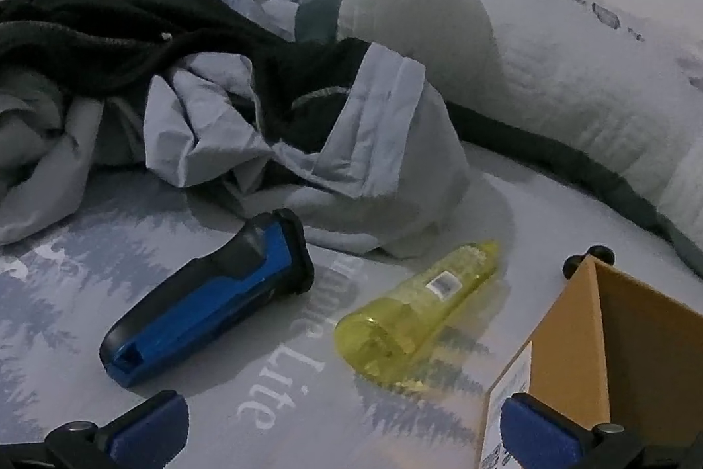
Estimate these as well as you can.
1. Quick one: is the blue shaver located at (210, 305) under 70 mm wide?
yes
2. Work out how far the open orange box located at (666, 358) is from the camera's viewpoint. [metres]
around 0.23 m
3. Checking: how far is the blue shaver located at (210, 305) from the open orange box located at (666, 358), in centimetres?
around 25 cm
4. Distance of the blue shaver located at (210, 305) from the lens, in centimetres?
around 25 cm
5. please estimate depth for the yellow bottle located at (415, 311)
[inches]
around 11 in
